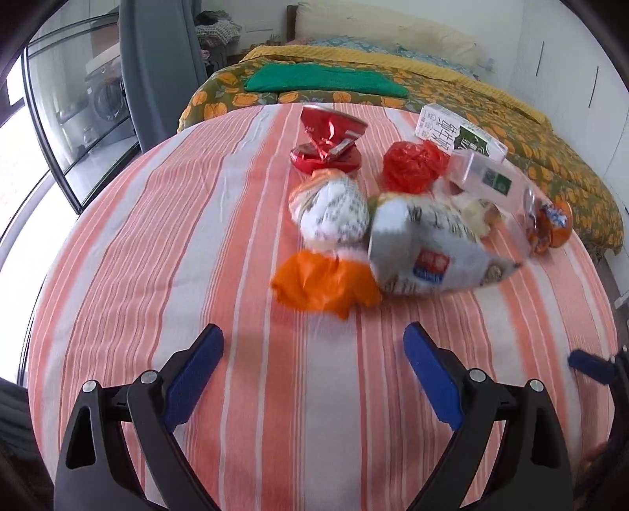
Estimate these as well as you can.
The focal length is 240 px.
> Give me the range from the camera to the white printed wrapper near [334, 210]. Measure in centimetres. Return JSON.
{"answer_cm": 10.8}
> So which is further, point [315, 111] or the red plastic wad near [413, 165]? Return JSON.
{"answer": "red plastic wad near [413, 165]"}
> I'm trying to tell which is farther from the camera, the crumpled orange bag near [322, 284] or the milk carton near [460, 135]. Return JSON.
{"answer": "milk carton"}
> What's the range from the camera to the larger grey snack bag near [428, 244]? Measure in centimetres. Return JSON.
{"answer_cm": 9.7}
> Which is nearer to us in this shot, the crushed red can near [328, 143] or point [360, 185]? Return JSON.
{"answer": "crushed red can near [328, 143]"}
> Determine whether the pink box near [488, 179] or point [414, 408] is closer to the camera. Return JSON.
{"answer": "point [414, 408]"}
